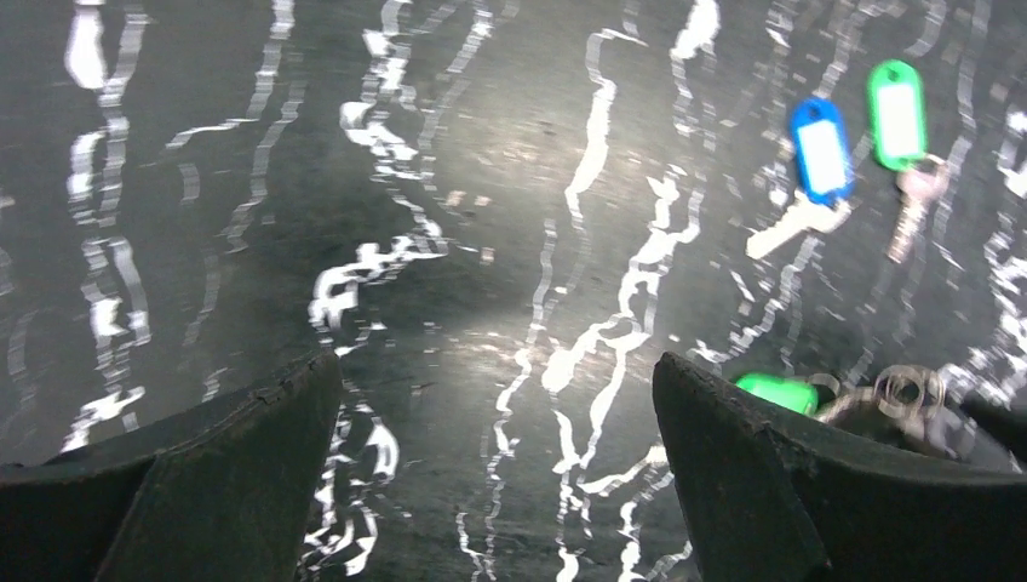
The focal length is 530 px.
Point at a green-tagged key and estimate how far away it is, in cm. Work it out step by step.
Pixel: (896, 87)
Edges: (892, 61), (903, 169)
Apparent size = sqrt((903 - 892)^2 + (169 - 61)^2) = 109 px
Actual size ≈ 5.0 cm
Depth = focal length * actual size / apparent size = 530 * 5.0 / 109 = 24.3 cm
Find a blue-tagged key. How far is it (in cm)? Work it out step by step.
Pixel: (818, 127)
Edges: (811, 98), (832, 204)
Apparent size = sqrt((832 - 811)^2 + (204 - 98)^2) = 108 px
Actual size ≈ 5.0 cm
Depth = focal length * actual size / apparent size = 530 * 5.0 / 108 = 24.5 cm
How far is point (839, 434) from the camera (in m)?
0.082
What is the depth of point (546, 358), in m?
0.243
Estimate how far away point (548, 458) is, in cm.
25.3
